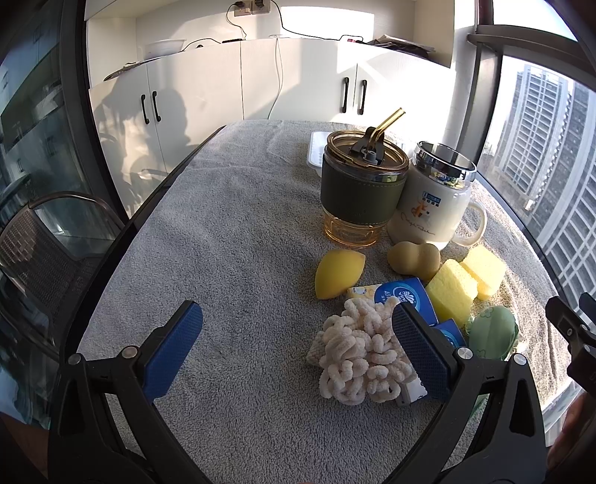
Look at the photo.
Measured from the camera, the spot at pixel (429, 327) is 8.0 centimeters away.
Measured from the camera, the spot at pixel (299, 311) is 20.0 centimeters away.
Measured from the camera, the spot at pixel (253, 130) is 57.0 centimeters away.
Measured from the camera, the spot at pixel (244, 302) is 20.4 centimeters away.
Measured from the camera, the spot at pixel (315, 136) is 47.0 centimeters away.
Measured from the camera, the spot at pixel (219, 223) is 28.5 centimeters away.
